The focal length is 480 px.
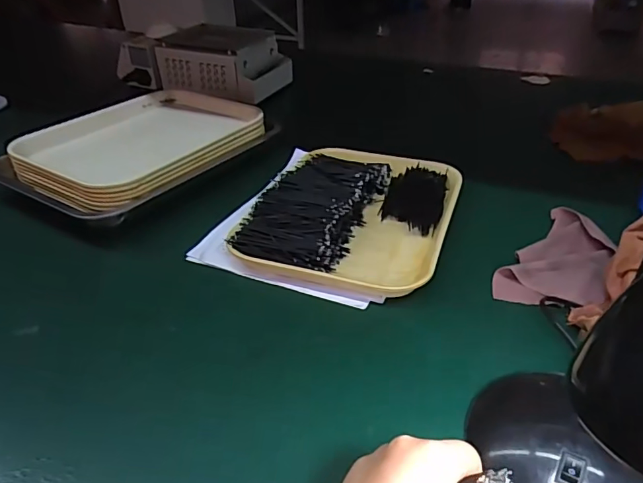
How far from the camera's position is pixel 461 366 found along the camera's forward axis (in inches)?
15.55

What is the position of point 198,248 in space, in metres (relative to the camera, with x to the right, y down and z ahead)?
(-0.133, 0.008, 0.530)

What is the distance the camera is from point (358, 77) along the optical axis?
1.383 meters

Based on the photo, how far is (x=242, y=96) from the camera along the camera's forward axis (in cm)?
88.5

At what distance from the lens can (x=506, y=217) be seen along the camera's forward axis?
633 mm

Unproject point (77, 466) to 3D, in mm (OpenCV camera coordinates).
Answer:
(-167, 153, 329)

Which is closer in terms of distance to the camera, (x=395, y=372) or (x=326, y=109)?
(x=395, y=372)

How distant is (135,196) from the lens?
0.544 m

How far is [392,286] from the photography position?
478 mm

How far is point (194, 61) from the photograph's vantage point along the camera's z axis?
2.872 feet

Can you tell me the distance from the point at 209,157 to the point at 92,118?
195 millimetres

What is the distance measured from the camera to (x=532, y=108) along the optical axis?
128.9 centimetres

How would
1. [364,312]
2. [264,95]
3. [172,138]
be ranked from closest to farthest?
[364,312]
[172,138]
[264,95]

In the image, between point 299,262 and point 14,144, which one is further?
point 14,144

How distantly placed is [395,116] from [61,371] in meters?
1.185

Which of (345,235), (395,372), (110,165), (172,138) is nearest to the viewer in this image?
(395,372)

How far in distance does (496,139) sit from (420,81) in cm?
26.7

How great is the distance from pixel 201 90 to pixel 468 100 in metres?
0.772

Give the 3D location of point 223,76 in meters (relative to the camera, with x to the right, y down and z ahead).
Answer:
(-0.173, -0.292, 0.876)

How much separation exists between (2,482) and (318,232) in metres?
0.322

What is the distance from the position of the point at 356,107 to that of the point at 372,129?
7.7 cm

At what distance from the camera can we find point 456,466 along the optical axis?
263mm

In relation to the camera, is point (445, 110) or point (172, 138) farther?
point (445, 110)
